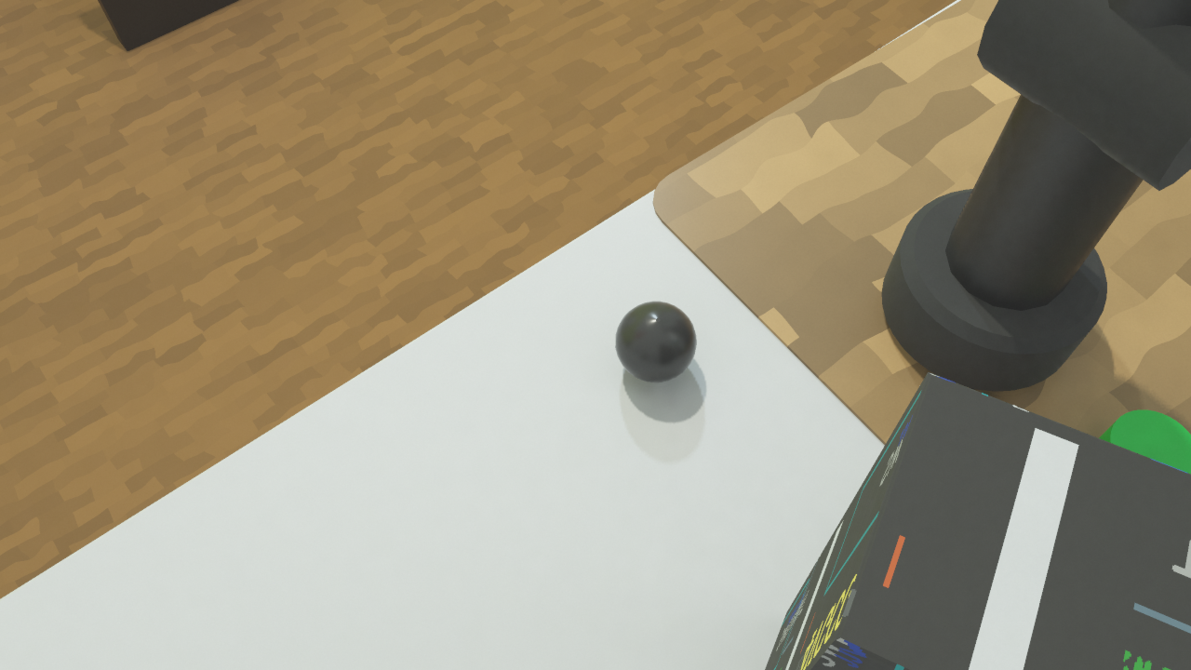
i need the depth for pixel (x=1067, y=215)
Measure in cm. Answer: Estimated at 30.1 centimeters.
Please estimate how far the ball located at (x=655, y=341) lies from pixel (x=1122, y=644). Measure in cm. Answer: Looks like 20.4 centimeters.
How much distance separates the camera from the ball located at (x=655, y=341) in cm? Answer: Roughly 34.8 centimeters from the viewpoint.
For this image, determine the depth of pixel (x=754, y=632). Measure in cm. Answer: Roughly 32.2 centimeters.
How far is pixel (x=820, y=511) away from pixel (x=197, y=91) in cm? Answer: The distance is about 137.3 centimeters.
